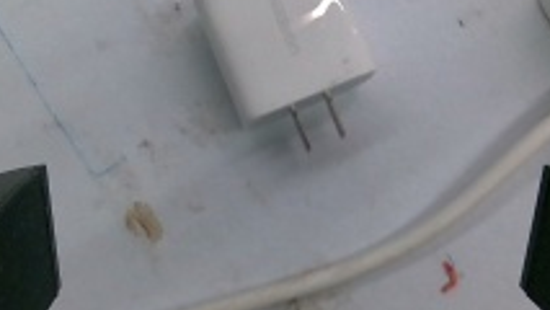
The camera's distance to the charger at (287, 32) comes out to 18 cm.
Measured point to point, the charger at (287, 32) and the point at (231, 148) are 5 cm apart.
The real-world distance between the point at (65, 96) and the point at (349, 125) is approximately 11 cm.
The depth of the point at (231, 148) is 21 cm.
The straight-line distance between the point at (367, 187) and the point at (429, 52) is 5 cm.
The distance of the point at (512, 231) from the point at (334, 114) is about 8 cm.
